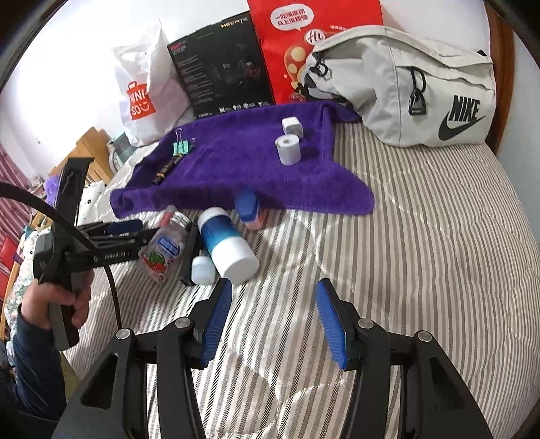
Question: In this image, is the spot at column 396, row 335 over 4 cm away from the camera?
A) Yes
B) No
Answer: A) Yes

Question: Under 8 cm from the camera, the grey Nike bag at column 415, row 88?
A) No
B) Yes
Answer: A) No

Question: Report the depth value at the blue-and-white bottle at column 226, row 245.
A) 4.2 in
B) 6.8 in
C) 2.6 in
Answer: B) 6.8 in

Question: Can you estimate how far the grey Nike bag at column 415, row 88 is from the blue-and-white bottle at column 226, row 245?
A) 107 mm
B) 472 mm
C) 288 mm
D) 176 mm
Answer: C) 288 mm

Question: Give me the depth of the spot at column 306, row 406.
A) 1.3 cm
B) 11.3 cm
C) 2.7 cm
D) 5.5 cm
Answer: B) 11.3 cm

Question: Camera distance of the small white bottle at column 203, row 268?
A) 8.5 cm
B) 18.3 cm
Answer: B) 18.3 cm

